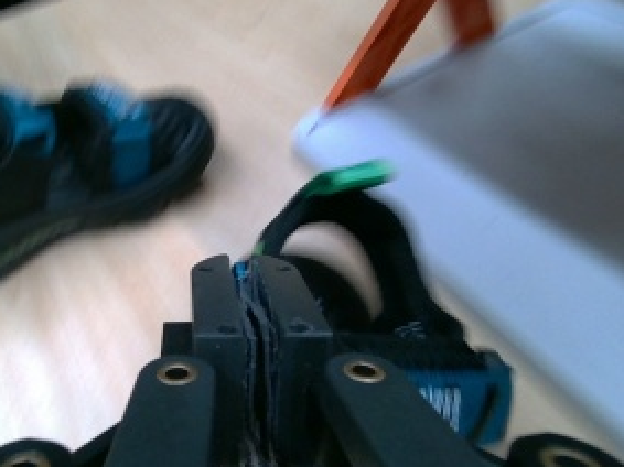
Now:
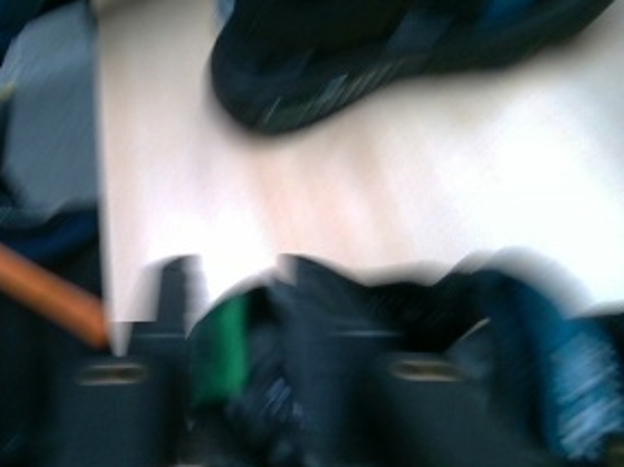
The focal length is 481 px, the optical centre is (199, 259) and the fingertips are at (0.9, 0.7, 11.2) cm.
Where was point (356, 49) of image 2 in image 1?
[15, 219]
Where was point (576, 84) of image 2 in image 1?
[195, 231]
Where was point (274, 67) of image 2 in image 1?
out of view
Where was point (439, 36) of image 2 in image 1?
[85, 202]
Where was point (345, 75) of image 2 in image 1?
[10, 241]
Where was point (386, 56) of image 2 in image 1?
[44, 221]
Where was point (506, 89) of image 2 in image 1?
[149, 238]
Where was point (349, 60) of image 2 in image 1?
[11, 228]
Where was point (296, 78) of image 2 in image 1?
out of view
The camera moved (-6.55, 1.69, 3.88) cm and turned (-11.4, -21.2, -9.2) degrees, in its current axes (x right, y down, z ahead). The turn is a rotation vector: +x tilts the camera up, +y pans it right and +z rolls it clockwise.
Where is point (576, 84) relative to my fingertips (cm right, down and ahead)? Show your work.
In image 1: (195, 231)
Lens distortion: small
Without the rotation = (195, 231) rotated by (11.4, 21.2, 9.2) degrees = (397, 141)
Disparity in x = 397 - 576 = -179 px
Pixels from centre = 397 - 199 = 198 px
Depth = (focal length * move right - pixels from centre * move ahead) / disparity = (481 * (-6.55) - 198 * 3.88) / (-179) = (-3150.55 - 768.24) / (-179) = -3918.79 / (-179) = 21.9 cm
Right of the camera: about 17.3 cm
Down from the camera: about -8.1 cm
Offset = (right, down, depth) - fingertips = (17.3, -8.1, 21.9) - (0.9, 0.7, 11.2) = (16.4, -8.8, 10.7) cm
Between the fingers? no
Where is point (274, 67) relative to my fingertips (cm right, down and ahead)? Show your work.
In image 1: out of view, so can't triangulate
Estimated depth: about 21.9 cm
Right of the camera = (x - centre x) * depth / focal length = (274 - 199) * 21.9 / 481 = 3.4 cm
Down from the camera = (y - centre y) * depth / focal length = (67 - 259) * 21.9 / 481 = -8.7 cm
Offset = (right, down, depth) - fingertips = (3.4, -8.7, 21.9) - (0.9, 0.7, 11.2) = (2.5, -9.4, 10.7) cm
Between the fingers? no
